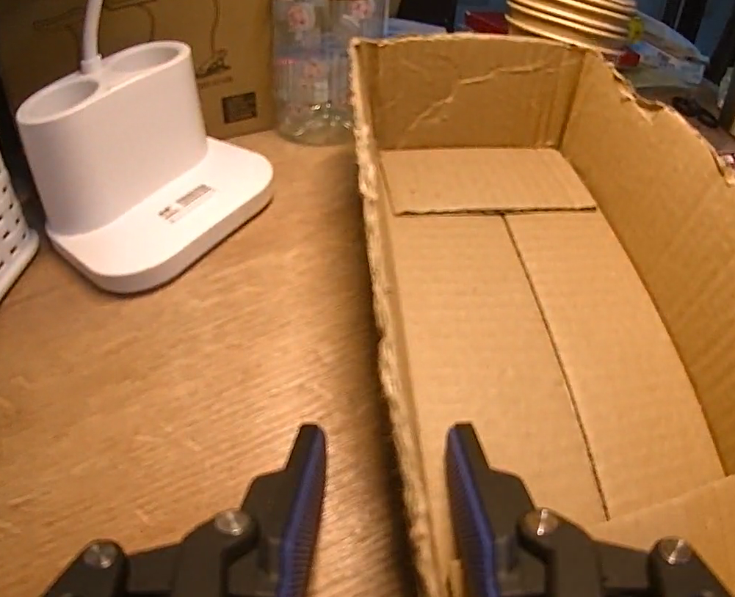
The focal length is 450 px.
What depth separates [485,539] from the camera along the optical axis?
72mm

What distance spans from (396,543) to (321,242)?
12.5 centimetres

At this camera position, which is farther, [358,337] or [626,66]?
[626,66]

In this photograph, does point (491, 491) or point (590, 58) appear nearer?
point (491, 491)

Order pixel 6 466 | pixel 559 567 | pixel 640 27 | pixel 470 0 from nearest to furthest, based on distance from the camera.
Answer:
pixel 559 567
pixel 6 466
pixel 640 27
pixel 470 0

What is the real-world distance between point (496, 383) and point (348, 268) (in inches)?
2.95

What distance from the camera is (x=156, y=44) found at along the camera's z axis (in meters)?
0.185

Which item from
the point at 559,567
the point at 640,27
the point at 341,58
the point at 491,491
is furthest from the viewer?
the point at 640,27

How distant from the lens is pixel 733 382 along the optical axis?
11.7 centimetres

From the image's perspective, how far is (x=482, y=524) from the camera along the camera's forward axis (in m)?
0.076

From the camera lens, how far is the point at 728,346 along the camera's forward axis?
0.121m

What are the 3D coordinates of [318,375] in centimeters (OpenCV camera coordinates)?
(-1.6, 2.5, 14.7)

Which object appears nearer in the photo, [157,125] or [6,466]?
[6,466]

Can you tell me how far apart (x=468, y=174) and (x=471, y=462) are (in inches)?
6.19

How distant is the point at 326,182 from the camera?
0.223 metres

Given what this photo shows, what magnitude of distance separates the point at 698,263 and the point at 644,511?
0.310 feet

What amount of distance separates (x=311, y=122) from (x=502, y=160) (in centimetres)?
10.7

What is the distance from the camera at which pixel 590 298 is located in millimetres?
167

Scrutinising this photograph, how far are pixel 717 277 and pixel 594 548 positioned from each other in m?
0.120

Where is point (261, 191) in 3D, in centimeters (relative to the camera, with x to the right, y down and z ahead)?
(-4.8, -4.9, 19.7)

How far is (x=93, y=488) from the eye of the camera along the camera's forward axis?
113 mm

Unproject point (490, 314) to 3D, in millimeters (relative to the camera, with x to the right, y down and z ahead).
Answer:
(45, 6, 162)

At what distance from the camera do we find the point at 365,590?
102 mm
